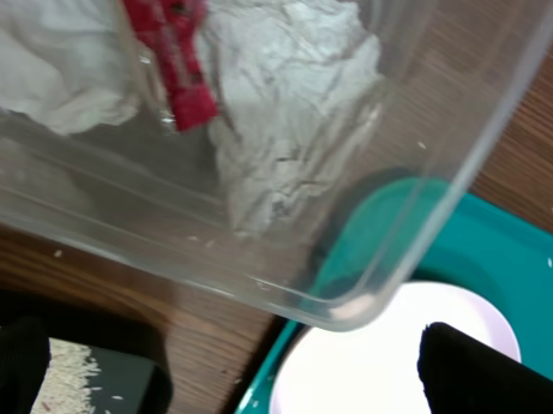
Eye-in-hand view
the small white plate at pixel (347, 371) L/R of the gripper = right
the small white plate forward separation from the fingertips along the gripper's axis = 13 centimeters
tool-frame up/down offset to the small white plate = 17 centimeters down
